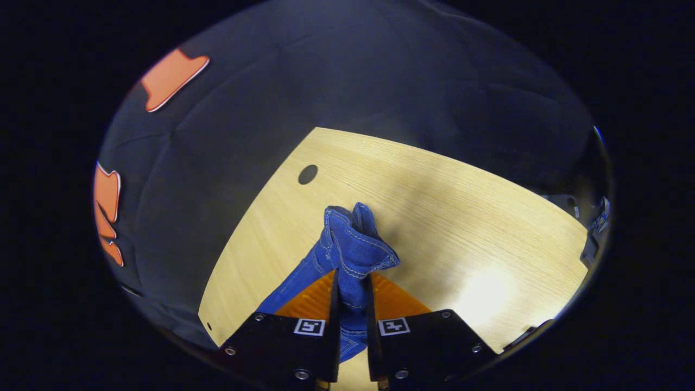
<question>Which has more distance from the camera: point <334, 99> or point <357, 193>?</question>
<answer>point <334, 99></answer>
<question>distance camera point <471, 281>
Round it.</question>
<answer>13 cm</answer>
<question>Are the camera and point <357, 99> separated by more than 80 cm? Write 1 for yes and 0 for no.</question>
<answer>0</answer>
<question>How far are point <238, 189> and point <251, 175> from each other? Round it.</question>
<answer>5 cm</answer>
